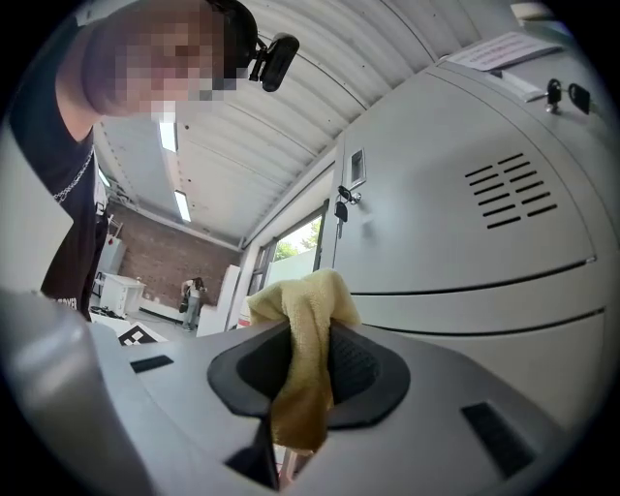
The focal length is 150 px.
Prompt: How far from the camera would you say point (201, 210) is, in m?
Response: It's about 3.059 m away.

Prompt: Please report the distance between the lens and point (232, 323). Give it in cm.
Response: Looks like 300.2 cm.

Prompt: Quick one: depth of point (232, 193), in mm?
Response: Roughly 2375 mm from the viewpoint.

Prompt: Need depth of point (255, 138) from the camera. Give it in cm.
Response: Maybe 138.2 cm.

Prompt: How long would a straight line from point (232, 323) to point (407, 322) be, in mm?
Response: They're about 3923 mm apart.

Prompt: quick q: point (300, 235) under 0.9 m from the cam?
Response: No.

